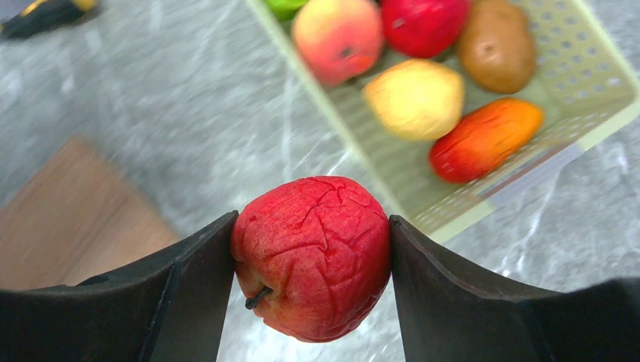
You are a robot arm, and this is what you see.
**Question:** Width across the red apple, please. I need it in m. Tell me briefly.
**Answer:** The red apple: about 0.065 metres.

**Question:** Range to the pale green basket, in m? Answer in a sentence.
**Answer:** The depth is 0.281 metres.

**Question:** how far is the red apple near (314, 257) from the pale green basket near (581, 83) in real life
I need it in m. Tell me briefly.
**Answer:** Approximately 0.303 metres.

